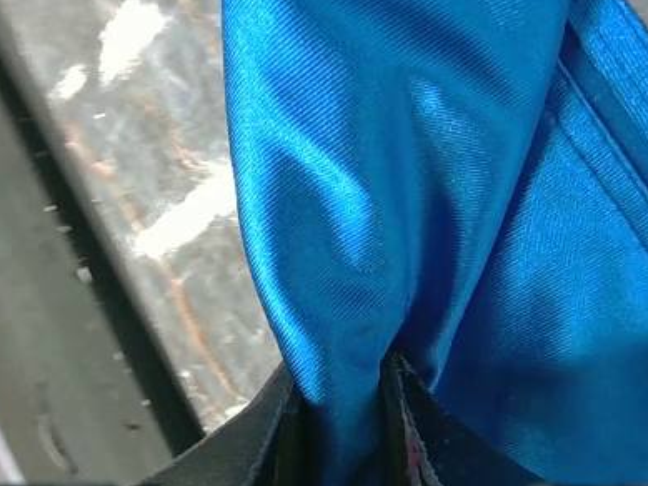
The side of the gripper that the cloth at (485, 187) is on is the right.
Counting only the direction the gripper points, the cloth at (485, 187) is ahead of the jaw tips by 0.006m.
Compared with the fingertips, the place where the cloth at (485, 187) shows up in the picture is higher.
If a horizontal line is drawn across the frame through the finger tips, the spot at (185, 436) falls below it.
